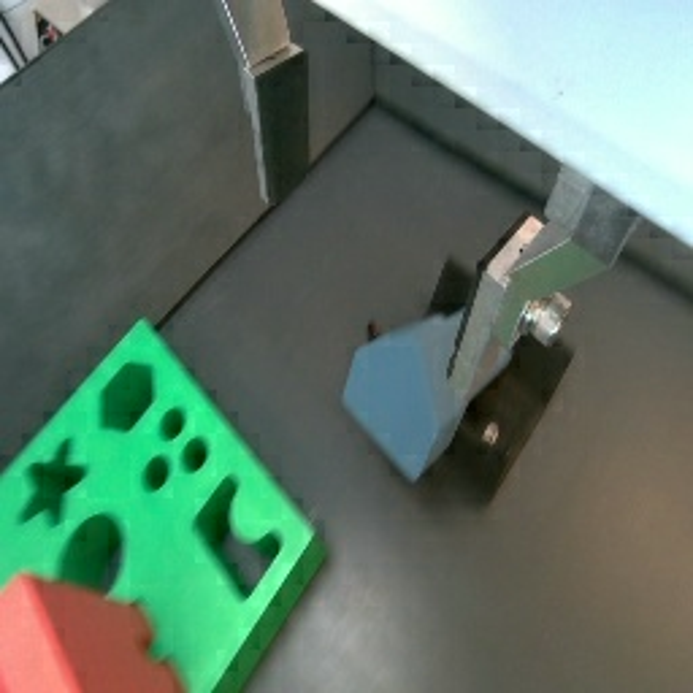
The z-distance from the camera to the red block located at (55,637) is 19.3 cm.
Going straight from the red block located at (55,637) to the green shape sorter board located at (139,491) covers 13.4 cm.
